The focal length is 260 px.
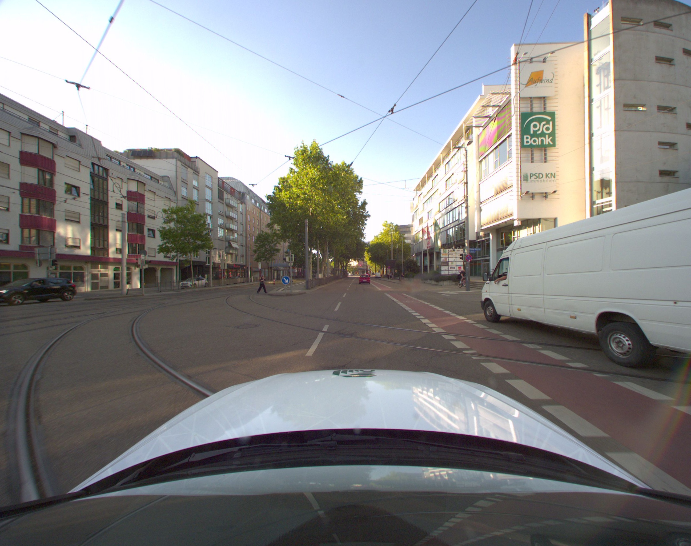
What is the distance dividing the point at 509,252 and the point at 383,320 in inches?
162

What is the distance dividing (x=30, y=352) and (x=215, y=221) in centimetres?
5637

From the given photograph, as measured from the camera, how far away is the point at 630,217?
4.06m

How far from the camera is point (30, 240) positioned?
25528 millimetres

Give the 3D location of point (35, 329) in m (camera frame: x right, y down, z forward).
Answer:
(-9.49, 1.74, 7.78)

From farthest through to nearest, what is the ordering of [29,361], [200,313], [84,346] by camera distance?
1. [200,313]
2. [84,346]
3. [29,361]

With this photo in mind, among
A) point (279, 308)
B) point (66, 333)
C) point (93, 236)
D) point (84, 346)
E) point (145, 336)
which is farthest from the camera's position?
point (93, 236)

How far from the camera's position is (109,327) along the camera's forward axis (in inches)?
315

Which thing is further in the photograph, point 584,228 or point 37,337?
point 37,337

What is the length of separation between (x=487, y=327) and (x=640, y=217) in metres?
4.10

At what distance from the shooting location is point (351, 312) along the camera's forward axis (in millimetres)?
10390

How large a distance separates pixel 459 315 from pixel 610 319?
508 cm

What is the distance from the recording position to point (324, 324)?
801cm

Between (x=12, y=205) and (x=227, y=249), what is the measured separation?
123 feet

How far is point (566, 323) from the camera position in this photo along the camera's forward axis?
17.1 feet

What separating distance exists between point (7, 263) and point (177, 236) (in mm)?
12450

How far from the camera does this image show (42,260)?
22.0 m

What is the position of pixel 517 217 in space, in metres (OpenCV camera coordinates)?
(17.62, -5.64, 27.33)

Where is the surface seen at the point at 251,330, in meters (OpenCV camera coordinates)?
(-2.74, 1.61, 7.16)

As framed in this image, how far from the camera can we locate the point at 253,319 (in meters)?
8.95

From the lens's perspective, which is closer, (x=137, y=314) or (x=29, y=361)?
(x=29, y=361)

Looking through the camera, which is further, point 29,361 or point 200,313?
point 200,313

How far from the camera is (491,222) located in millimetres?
33501
